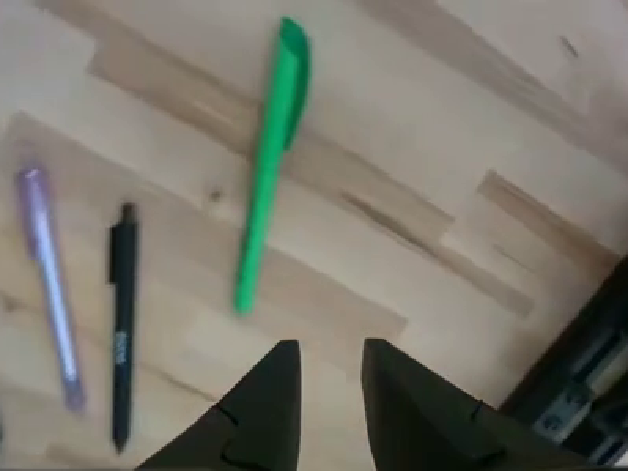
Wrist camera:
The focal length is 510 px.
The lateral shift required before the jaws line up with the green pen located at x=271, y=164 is 0.8 inches to the left.
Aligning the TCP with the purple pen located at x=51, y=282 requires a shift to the left.
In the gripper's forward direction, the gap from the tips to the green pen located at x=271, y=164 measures 5.6 inches.
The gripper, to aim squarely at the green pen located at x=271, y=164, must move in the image up.
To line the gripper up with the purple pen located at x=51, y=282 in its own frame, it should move 5.0 inches to the left and 1.3 inches down.
